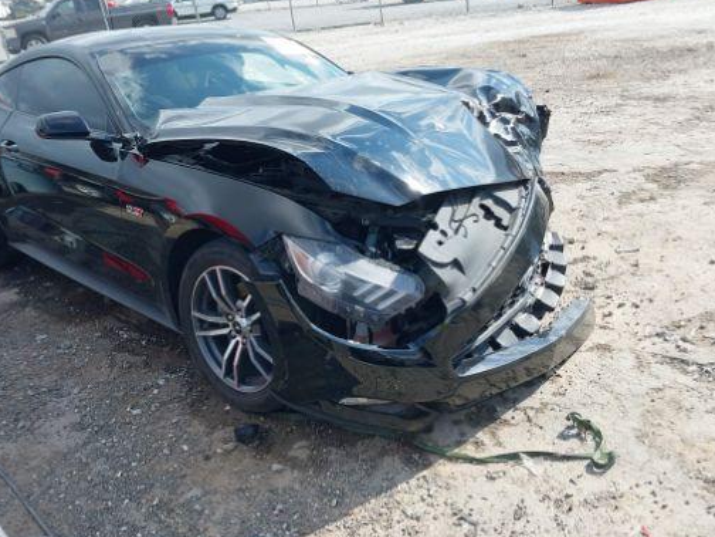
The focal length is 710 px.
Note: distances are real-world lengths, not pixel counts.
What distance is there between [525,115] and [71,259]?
2.83m

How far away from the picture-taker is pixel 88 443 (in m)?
3.16

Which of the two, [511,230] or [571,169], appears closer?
[511,230]

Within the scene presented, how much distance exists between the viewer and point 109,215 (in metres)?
3.61

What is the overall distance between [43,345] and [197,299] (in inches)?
56.5

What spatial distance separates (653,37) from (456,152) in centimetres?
1094

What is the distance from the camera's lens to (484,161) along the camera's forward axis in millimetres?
3215

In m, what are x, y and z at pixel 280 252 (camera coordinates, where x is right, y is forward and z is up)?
(-0.30, 2.76, 0.06)

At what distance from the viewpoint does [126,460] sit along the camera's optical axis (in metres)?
3.03

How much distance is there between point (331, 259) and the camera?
8.77ft

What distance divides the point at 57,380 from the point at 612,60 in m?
9.57

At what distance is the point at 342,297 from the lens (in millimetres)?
2604

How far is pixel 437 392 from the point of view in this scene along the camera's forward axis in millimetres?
2633

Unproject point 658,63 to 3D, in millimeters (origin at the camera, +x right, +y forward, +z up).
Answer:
(4240, 10034, 2889)

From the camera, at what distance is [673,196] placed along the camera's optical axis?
509 centimetres

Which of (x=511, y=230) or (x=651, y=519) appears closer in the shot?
(x=651, y=519)

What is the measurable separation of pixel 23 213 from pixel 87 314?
2.58 feet

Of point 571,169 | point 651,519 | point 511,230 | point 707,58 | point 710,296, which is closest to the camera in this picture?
point 651,519

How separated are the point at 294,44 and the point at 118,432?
2.85 m

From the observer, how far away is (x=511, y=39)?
14391 mm

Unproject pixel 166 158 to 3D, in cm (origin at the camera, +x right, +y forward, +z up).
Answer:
(-90, 328, 52)

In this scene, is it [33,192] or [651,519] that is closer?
[651,519]

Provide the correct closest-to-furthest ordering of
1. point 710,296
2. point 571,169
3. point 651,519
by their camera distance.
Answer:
point 651,519 → point 710,296 → point 571,169
